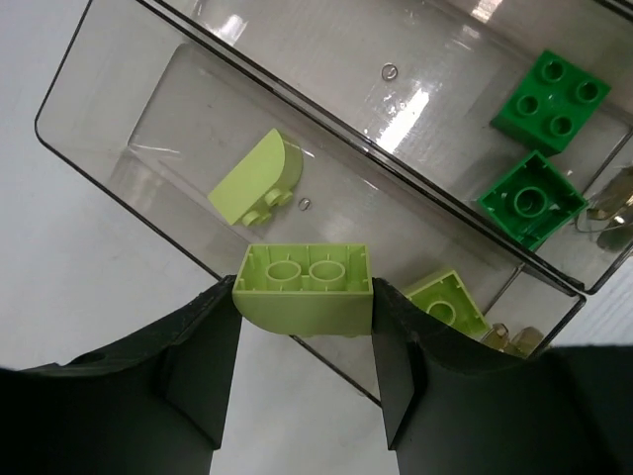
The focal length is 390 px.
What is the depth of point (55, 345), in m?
0.26
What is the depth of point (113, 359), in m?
0.07
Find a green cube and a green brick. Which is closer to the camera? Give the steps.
Green cube: pixel (295, 289), depth ≈ 13.7 cm
Green brick: pixel (557, 98), depth ≈ 16.0 cm
Depths: 13.7 < 16.0
Closer to the camera: green cube
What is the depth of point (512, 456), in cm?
4.7
